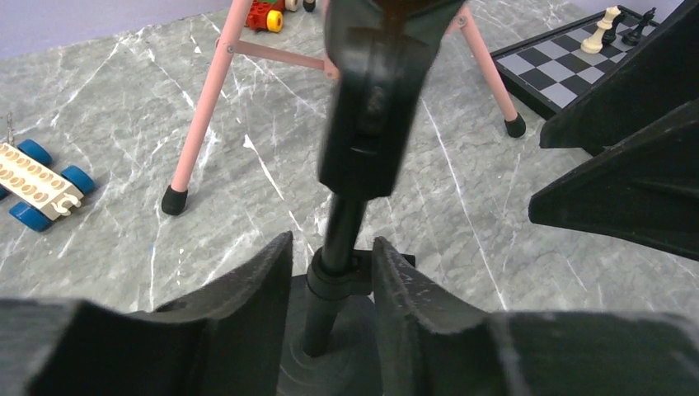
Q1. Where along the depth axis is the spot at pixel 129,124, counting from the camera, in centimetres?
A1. 40 cm.

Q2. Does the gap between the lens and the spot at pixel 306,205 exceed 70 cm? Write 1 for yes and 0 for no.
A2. 0

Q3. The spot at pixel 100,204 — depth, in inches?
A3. 13 in.

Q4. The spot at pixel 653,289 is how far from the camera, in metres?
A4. 0.31 m.

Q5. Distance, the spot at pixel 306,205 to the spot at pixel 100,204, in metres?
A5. 0.19 m.

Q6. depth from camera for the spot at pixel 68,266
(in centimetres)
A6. 30 cm.

